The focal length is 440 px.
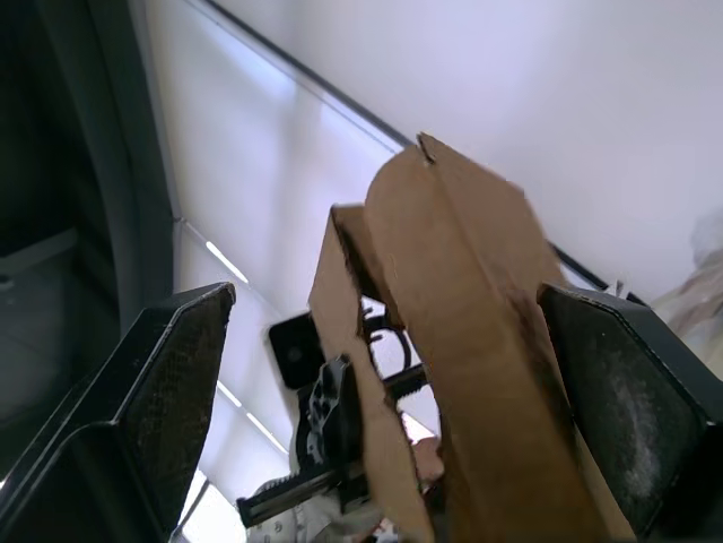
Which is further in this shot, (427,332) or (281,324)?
(281,324)

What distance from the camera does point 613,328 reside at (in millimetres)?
74

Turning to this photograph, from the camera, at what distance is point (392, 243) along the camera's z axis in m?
0.097

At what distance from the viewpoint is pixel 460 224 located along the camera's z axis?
3.50 inches

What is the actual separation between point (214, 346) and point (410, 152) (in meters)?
0.058

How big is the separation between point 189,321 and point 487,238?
0.062 metres

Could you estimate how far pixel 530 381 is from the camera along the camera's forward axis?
0.274 feet

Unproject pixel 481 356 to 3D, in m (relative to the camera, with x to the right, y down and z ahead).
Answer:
(0.024, 0.018, 0.088)

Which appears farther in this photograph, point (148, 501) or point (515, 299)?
point (515, 299)

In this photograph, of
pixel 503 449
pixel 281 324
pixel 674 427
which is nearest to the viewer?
pixel 674 427

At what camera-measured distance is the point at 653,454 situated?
6.5 centimetres

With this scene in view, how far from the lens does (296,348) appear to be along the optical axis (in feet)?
0.829

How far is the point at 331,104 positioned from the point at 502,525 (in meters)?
1.159

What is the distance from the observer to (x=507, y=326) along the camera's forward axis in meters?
0.087

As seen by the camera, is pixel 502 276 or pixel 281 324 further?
pixel 281 324

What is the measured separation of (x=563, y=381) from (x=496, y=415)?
0.016 m

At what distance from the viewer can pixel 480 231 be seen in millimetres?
95

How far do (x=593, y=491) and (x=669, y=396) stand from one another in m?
0.026

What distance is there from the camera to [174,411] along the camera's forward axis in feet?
0.233

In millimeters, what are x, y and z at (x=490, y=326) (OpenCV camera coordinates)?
(26, 12, 88)

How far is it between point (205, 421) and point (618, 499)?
0.075 m

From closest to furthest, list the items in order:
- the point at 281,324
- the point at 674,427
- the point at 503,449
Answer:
the point at 674,427 → the point at 503,449 → the point at 281,324

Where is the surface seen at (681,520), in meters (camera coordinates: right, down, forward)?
(0.045, 0.035, 0.061)
